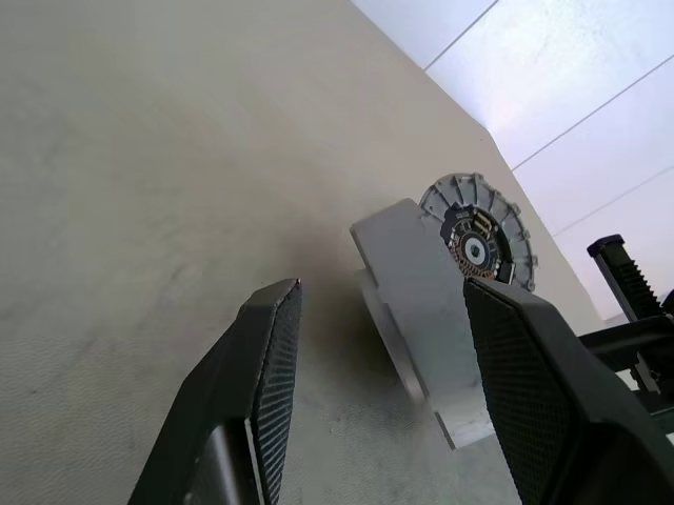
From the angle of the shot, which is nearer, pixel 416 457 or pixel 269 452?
pixel 269 452

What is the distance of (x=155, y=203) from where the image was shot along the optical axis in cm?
15.7

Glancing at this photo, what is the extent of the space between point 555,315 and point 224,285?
11.8 centimetres

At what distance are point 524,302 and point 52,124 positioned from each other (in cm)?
16.0

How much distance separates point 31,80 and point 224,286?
0.10m

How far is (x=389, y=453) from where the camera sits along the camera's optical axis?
0.557 feet

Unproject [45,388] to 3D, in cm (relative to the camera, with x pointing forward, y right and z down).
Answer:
(9.9, -7.2, 3.3)

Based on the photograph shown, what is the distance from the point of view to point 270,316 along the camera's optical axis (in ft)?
0.26

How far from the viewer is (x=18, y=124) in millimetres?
133

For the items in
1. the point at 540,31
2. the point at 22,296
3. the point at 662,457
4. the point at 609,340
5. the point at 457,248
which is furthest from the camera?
the point at 540,31

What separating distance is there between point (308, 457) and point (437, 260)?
0.297 ft

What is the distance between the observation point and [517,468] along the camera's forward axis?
7.6 cm

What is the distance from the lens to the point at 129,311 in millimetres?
126

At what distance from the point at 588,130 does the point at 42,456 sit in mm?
1051

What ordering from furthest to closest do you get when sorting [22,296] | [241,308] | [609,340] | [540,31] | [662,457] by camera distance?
1. [540,31]
2. [609,340]
3. [22,296]
4. [241,308]
5. [662,457]

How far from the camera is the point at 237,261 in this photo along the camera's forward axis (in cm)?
17.0

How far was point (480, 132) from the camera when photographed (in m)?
0.83

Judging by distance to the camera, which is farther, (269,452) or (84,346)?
(84,346)

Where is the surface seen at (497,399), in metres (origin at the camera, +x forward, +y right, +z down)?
(0.086, 0.033, 0.030)

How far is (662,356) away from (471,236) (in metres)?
0.10

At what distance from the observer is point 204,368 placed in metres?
0.07

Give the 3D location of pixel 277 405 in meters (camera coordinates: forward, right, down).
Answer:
(0.074, -0.011, 0.027)
